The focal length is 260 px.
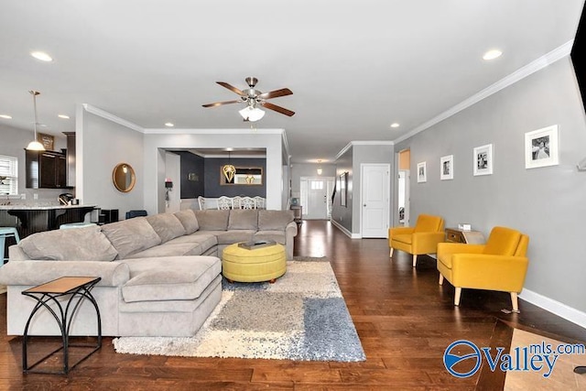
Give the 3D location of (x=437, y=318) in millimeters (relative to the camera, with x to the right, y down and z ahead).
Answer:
(1420, 1208, 2561)

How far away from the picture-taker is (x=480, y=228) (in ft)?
12.2

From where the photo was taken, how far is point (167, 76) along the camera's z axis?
10.4 feet

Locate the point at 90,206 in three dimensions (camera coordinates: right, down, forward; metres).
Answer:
(-3.28, 0.18, 4.20)

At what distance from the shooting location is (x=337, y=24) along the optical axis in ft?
7.14

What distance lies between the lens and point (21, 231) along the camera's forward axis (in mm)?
3643

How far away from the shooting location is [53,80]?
334 centimetres

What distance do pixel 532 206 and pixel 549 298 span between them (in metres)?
0.98

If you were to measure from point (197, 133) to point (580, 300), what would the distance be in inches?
254

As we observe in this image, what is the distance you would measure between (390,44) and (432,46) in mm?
420

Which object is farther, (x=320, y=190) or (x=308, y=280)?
(x=320, y=190)

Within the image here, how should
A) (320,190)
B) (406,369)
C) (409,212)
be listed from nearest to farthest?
(406,369) < (409,212) < (320,190)

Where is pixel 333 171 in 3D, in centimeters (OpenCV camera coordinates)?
(190, -111, 1215)

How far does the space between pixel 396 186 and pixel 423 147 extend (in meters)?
1.69

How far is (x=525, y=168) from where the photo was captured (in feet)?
9.95

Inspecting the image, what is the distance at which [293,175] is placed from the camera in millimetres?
12070

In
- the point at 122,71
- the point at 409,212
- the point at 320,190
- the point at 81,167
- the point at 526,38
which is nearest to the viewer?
the point at 526,38

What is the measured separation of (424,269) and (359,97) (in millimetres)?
2920

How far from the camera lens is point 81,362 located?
187 cm

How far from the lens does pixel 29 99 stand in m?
4.10

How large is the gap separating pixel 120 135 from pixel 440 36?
5483 mm

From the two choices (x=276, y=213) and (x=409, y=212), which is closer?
(x=276, y=213)

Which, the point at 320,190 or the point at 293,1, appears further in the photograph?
the point at 320,190
